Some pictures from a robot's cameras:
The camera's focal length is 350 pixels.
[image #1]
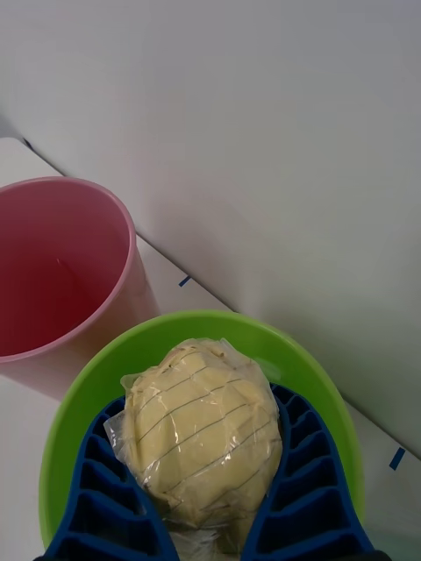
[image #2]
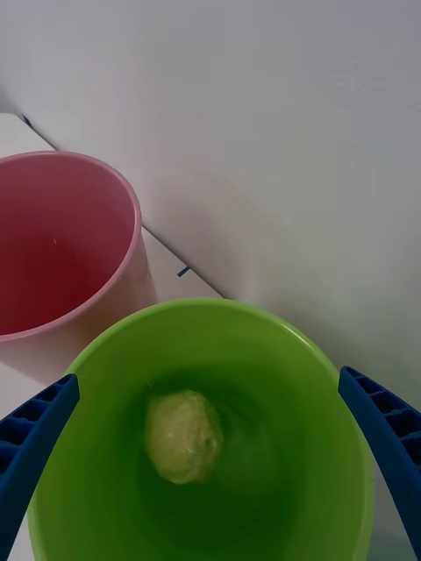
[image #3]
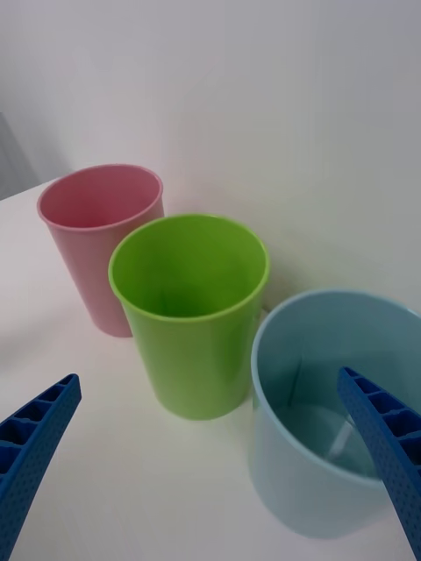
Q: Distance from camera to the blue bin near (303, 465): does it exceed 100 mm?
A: yes
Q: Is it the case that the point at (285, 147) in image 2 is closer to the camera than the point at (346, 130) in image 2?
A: no
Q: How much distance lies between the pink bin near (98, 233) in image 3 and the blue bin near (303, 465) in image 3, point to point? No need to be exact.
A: approx. 313 mm
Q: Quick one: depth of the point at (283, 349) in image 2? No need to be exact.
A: approx. 212 mm
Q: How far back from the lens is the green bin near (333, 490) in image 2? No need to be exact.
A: approx. 185 mm
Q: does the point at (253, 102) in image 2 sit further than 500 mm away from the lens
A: no
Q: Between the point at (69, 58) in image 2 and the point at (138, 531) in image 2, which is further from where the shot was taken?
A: the point at (69, 58) in image 2
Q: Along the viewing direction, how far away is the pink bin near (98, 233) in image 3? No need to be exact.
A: approx. 400 mm
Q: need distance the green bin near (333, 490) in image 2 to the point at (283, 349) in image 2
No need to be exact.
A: approx. 80 mm
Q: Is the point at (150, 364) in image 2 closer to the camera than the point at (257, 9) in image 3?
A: yes
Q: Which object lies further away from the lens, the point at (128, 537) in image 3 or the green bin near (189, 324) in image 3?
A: the point at (128, 537) in image 3
